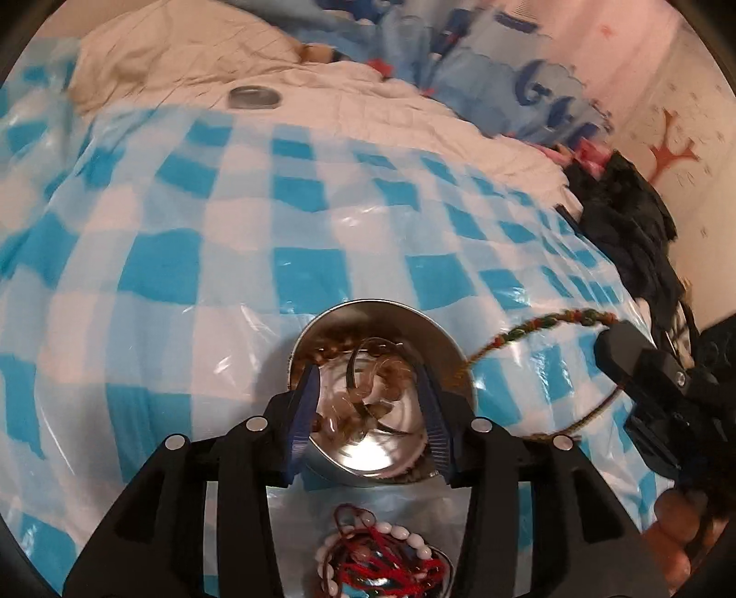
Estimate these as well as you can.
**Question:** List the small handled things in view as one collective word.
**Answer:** Jewelry

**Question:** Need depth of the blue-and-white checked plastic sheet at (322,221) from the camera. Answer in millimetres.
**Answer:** About 238 millimeters.

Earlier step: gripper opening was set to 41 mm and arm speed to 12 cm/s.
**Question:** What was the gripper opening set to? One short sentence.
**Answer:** The gripper opening was set to 41 mm.

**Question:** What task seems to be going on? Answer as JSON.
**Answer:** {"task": "moving beaded jewelry into or out of a metal bowl"}

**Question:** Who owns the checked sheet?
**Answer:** Can't tell from the photo.

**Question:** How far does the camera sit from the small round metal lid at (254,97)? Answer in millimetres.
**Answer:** About 388 millimeters.

